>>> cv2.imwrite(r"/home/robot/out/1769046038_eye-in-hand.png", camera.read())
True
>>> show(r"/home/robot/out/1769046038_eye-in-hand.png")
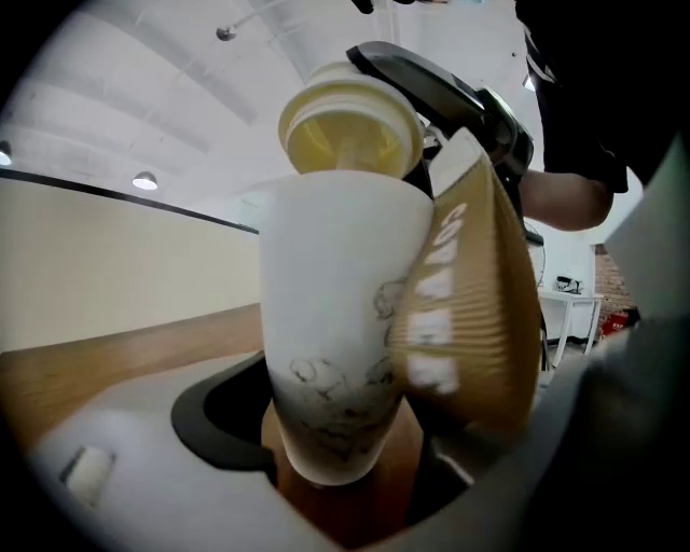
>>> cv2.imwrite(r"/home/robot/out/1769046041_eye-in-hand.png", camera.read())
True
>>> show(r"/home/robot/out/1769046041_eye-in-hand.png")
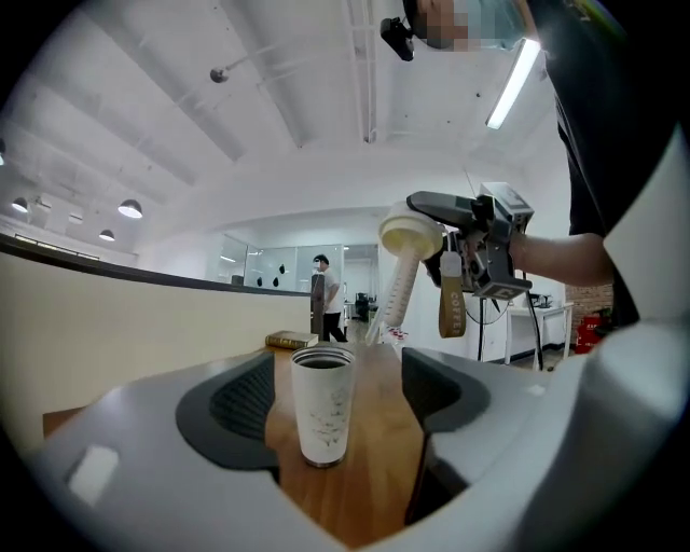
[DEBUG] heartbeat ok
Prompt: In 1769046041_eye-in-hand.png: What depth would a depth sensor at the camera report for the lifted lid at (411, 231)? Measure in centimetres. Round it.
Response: ~17 cm

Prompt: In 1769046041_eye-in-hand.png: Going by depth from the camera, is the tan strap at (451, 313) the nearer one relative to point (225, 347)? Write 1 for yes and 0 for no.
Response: 1

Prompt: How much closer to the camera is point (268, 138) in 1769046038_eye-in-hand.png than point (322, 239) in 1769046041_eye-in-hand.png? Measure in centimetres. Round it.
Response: 189 cm

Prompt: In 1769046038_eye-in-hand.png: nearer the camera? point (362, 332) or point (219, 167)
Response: Point (362, 332)

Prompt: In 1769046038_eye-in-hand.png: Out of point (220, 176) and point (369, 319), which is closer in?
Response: Point (369, 319)

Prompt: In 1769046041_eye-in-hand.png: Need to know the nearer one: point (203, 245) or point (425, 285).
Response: Point (425, 285)

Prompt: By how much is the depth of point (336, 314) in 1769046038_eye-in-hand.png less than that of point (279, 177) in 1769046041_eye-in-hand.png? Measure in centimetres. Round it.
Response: 235 cm

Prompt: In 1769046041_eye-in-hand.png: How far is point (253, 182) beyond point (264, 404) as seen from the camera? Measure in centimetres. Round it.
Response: ~242 cm

